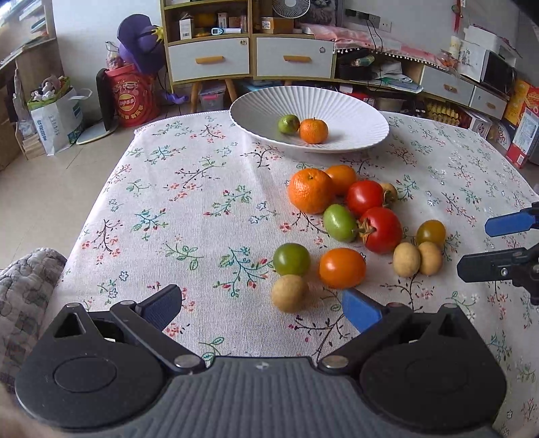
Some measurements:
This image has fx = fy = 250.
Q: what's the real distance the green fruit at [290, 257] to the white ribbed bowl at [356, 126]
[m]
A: Roughly 0.234 meters.
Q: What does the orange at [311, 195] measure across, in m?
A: Roughly 0.040 meters.
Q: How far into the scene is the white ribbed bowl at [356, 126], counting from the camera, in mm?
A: Roughly 305 millimeters.
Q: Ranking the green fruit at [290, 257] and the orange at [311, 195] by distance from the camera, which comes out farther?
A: The orange.
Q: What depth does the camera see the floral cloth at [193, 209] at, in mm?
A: Roughly 234 millimeters.
